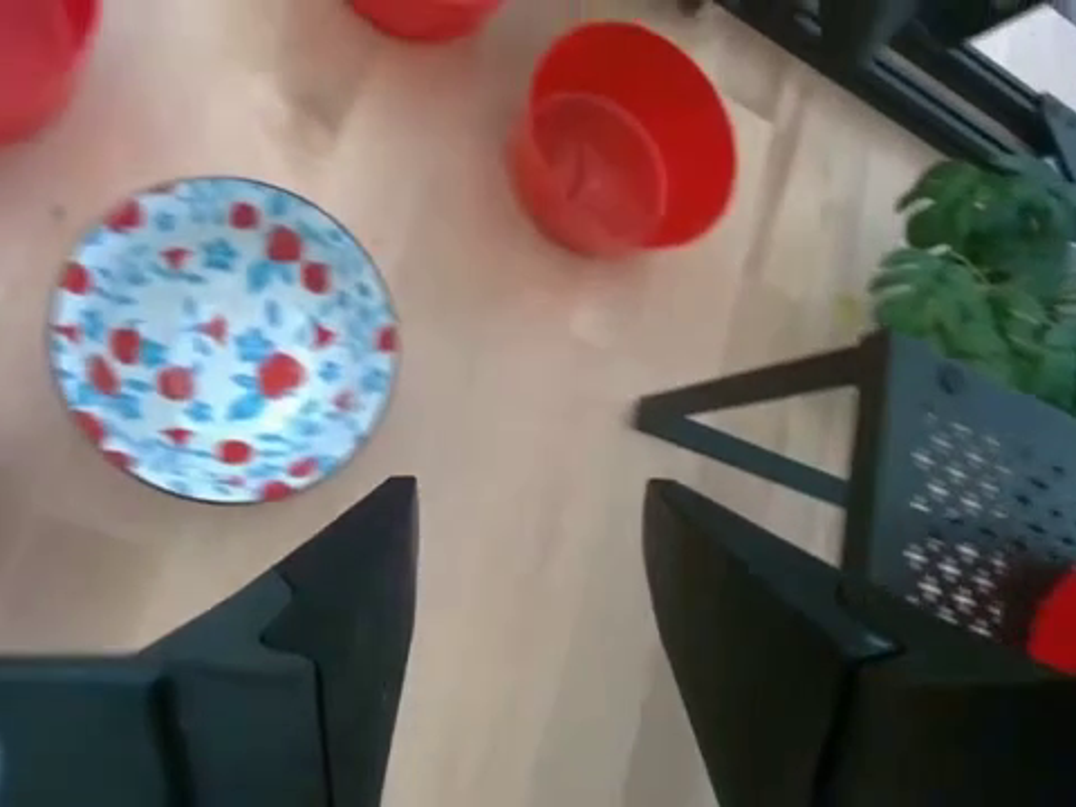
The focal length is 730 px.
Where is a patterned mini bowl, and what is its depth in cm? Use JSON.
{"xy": [220, 321], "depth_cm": 30.4}
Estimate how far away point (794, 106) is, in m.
0.463
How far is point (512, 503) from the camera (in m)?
0.349
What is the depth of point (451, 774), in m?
0.319
